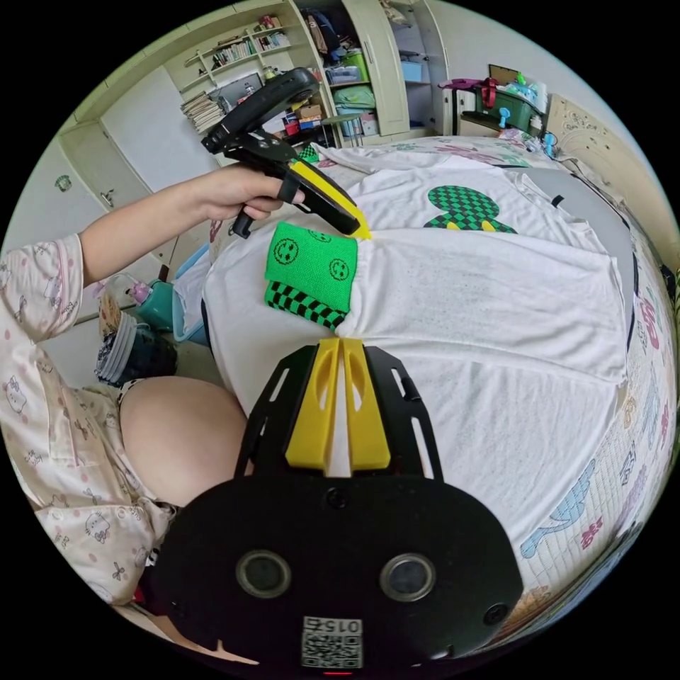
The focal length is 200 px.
### Now determine: pixel (243,298) or pixel (453,317), which is farther from the camera? Use a full sentence.
From the camera's viewpoint, the farther of pixel (243,298) and pixel (453,317) is pixel (243,298).

### Can you measure pixel (507,343) to pixel (369,338)? Tell me briefly.
Pixel (507,343) and pixel (369,338) are 7.5 inches apart.

### How far from the camera would you say pixel (235,250) is? Use a full sentence.
From where the picture was taken, pixel (235,250) is about 17.1 inches away.

### I'd like the distance from the camera to pixel (240,325). Tell me briefly.
The camera sees pixel (240,325) at a depth of 12.8 inches.

### what is distance of pixel (479,265) to the camera
Tell me briefly.
The photo places pixel (479,265) at a depth of 10.2 inches.

### Range to pixel (507,343)? Tell me briefly.
The photo places pixel (507,343) at a depth of 8.3 inches.

### From where this photo was taken, how far away is pixel (369,338)? Tell me briefly.
The range from the camera to pixel (369,338) is 10.2 inches.

### how far is it pixel (243,298) to pixel (240,325)
Tell me briefly.
Straight-line distance, pixel (243,298) to pixel (240,325): 2.4 inches.

